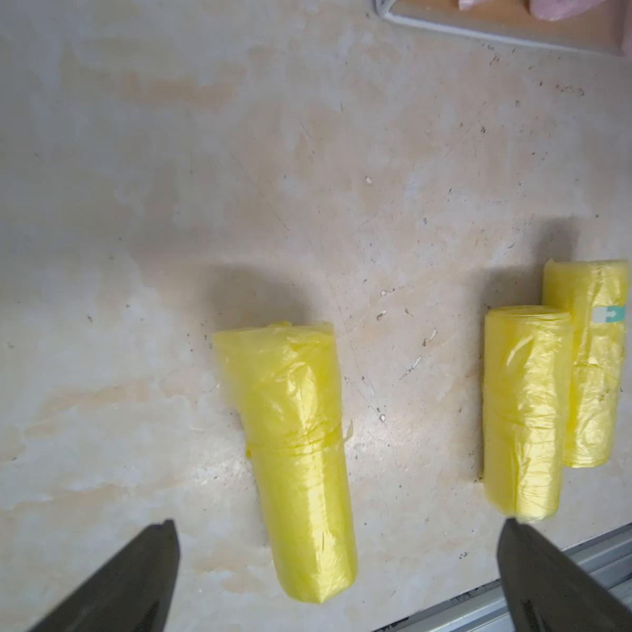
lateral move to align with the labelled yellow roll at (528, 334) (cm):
12 to the right
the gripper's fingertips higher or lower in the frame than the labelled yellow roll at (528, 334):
lower
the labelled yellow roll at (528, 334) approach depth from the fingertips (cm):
13
